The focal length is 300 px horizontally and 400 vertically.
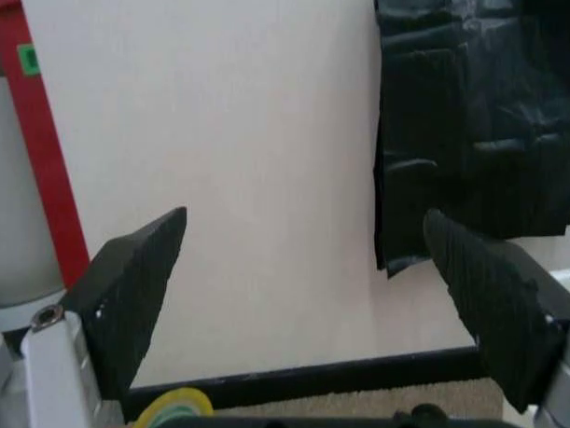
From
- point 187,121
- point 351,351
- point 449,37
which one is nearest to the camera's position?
point 449,37

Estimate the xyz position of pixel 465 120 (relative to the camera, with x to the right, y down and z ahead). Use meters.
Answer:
(0.234, -0.090, 0.394)

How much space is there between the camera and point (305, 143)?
444mm

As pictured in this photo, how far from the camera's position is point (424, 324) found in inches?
21.11

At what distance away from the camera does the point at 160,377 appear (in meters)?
0.549

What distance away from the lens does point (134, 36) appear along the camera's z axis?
40.2 centimetres

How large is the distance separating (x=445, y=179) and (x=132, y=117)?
441 mm

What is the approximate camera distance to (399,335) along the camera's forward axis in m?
0.541

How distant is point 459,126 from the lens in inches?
15.53

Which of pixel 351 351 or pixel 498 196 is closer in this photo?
pixel 498 196

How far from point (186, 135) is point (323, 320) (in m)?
0.319

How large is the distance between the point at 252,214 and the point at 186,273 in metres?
0.136

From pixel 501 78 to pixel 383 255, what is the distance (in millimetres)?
223

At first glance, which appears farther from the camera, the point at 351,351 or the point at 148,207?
the point at 351,351

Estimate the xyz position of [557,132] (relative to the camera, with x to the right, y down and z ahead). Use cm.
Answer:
(36.9, -8.2, 41.4)

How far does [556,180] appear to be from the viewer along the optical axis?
430 mm

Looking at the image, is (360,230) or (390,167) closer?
(390,167)

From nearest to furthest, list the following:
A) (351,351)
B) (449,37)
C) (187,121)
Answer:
1. (449,37)
2. (187,121)
3. (351,351)

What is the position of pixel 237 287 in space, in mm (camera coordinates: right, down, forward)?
(-79, 92, 504)

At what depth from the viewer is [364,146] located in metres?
0.448

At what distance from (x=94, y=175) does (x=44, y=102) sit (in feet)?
0.851

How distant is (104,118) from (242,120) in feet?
0.651

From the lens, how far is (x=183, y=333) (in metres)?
0.525
